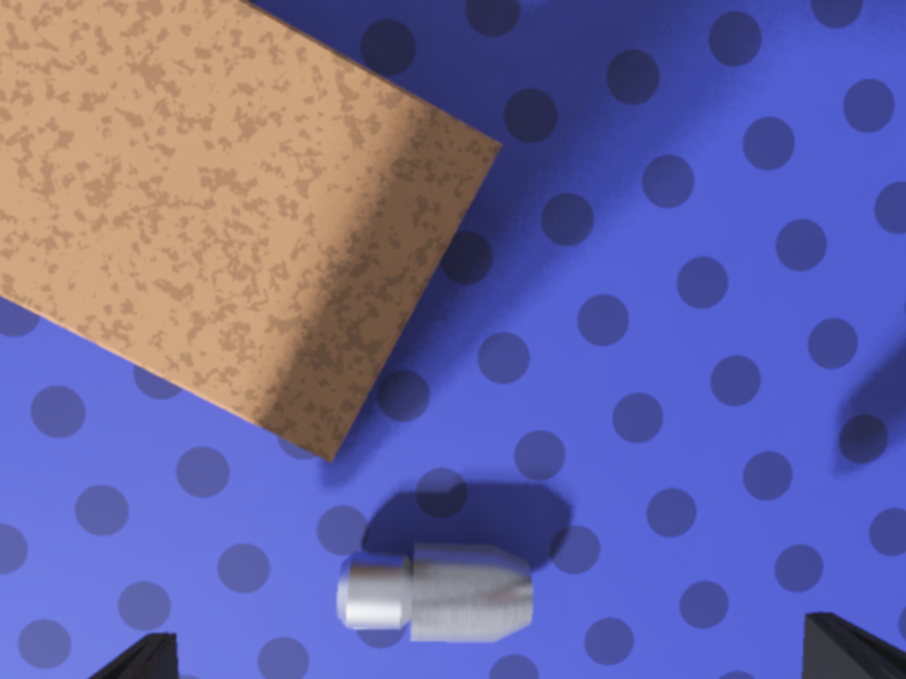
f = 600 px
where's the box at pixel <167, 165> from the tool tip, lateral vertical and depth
left: 5.0 cm / up: 7.9 cm / forward: 0.3 cm

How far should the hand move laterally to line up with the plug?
left: 0.9 cm

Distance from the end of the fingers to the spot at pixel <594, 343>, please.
6.1 cm

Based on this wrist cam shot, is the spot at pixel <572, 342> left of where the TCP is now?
nope

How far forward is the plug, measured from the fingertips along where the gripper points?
1.4 cm

